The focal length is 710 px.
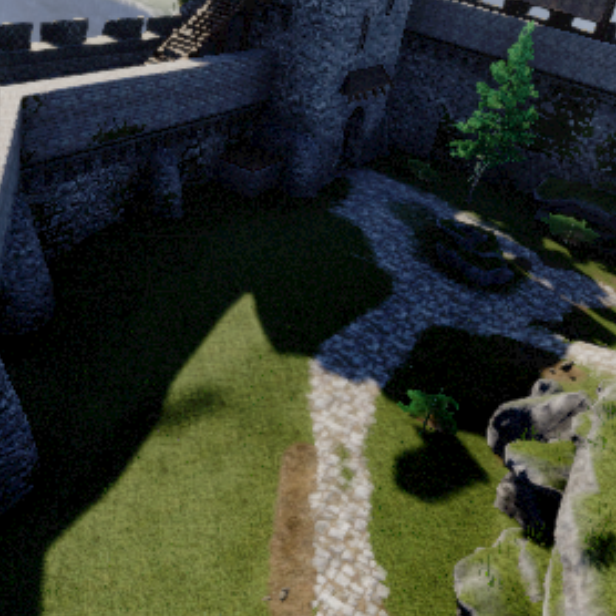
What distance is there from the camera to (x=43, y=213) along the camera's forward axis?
89.7 feet

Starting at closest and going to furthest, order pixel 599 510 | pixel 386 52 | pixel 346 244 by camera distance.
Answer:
pixel 599 510 → pixel 346 244 → pixel 386 52

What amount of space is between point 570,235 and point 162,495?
91.4 ft

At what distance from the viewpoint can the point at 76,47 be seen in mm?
29510

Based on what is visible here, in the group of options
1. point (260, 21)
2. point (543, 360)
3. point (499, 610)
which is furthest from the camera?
point (260, 21)

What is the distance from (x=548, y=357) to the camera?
2547 cm

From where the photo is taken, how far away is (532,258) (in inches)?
1442

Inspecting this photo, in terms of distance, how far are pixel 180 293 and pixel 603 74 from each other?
97.7 ft

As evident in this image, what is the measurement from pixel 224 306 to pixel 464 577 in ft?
44.8

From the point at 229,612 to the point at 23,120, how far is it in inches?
657

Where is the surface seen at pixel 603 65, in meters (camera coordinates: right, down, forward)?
(18.02, -14.87, 41.07)

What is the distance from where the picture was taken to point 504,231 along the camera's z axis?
39.0m

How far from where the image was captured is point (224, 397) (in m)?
24.1

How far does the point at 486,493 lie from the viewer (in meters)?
21.4

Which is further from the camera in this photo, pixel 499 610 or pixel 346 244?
pixel 346 244

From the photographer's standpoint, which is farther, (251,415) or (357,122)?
(357,122)

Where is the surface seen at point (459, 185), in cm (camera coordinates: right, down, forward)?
(977, -806, 4443)

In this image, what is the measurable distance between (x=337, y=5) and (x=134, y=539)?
25.9 meters

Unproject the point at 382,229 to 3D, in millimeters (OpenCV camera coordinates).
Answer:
(3857, -4211, 36023)

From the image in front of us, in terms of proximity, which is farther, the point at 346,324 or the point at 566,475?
the point at 346,324

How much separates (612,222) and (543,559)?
26.7 meters

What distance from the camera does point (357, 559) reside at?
18.7m

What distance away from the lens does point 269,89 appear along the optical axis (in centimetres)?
3711
